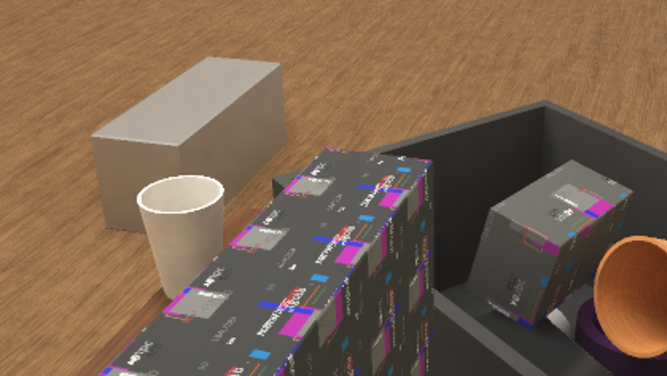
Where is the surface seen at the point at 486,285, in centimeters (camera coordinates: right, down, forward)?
(11.3, 7.2, 68.3)

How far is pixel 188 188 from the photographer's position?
95.0cm

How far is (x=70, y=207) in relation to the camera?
8.231 ft

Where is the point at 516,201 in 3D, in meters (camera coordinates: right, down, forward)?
(0.134, 0.010, 0.675)

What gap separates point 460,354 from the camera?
0.587 meters

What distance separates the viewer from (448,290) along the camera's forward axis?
917mm

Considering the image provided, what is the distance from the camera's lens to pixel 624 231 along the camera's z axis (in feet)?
2.763

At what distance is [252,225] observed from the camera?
407 mm

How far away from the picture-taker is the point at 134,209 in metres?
2.334

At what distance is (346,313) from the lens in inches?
14.49

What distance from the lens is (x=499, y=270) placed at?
2.203ft
